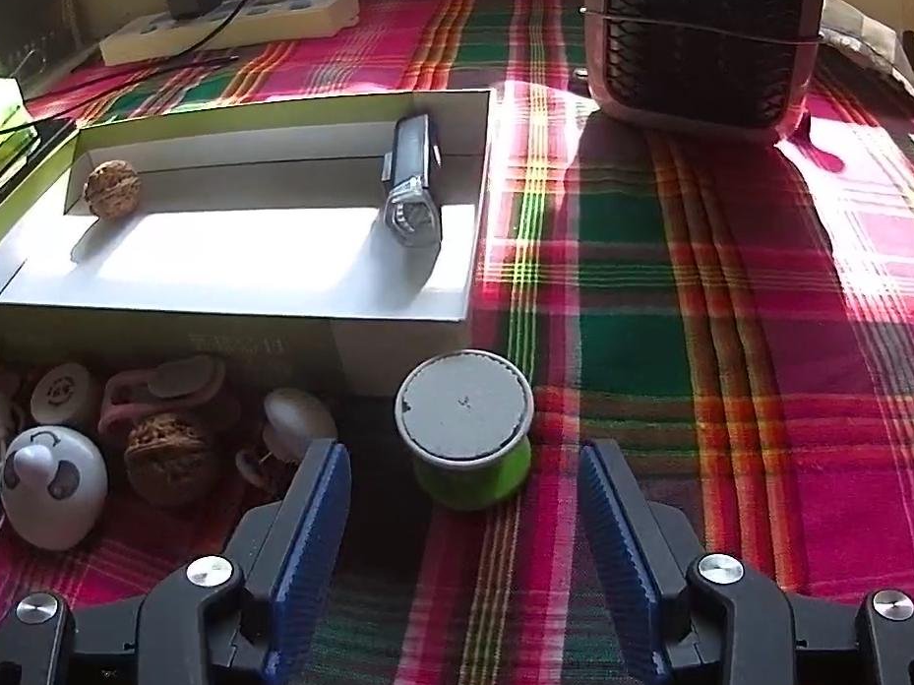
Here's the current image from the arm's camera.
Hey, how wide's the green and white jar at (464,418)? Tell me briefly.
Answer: Around 3.1 cm across.
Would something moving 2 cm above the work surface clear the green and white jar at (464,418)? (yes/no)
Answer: No
